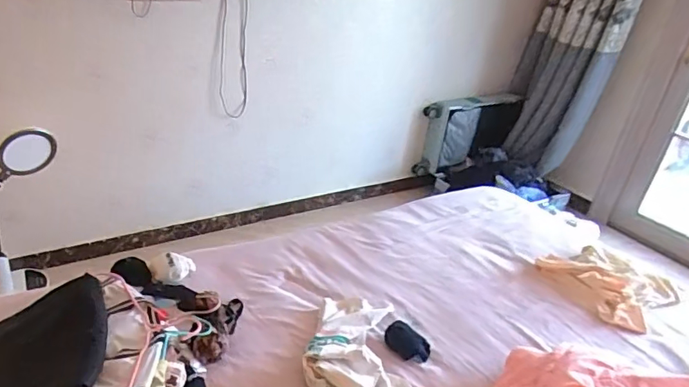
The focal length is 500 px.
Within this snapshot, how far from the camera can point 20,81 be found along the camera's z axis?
4.734ft

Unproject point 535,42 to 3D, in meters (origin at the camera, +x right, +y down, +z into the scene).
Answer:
(0.827, -0.684, 2.412)

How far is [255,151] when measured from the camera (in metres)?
2.072

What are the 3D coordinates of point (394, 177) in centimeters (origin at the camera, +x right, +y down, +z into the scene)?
(21.8, -8.0, 247.6)

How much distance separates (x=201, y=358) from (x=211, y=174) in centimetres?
114.9

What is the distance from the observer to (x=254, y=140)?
203.5 cm

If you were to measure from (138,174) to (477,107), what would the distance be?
1557 millimetres

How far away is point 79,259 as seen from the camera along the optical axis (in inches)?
69.75

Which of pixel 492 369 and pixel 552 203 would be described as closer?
pixel 492 369

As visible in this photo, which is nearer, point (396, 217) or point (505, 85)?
point (396, 217)

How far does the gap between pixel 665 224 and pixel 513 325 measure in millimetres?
1541

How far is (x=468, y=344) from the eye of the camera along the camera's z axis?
1135mm

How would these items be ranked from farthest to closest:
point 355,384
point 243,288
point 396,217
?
point 396,217 > point 243,288 > point 355,384

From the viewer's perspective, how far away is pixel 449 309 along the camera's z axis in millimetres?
1206

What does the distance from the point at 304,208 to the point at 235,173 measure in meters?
0.403

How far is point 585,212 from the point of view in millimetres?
2518

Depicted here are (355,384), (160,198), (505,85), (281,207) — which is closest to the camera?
(355,384)

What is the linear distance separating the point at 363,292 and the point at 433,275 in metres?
0.190

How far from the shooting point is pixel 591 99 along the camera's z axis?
7.511ft

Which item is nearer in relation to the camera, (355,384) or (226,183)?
(355,384)

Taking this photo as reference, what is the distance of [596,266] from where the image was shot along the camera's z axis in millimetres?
1364

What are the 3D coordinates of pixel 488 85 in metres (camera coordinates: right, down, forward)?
(0.687, -0.543, 2.638)

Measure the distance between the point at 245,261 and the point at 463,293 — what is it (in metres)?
0.530
